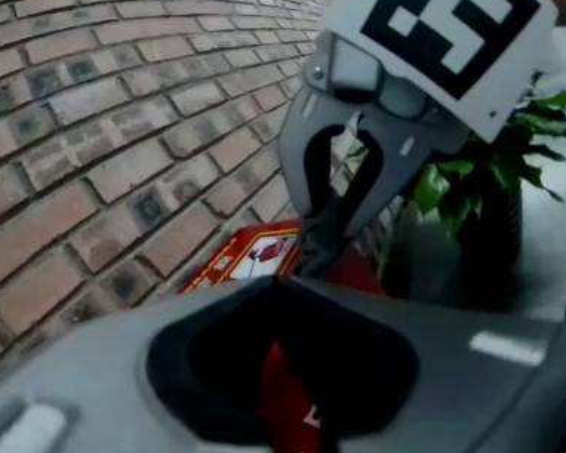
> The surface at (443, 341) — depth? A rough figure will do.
0.05 m
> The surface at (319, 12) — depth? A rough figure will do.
0.87 m
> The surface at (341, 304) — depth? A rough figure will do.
0.08 m
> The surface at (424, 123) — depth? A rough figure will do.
0.10 m
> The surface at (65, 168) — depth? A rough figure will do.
0.20 m
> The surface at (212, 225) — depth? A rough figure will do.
0.34 m
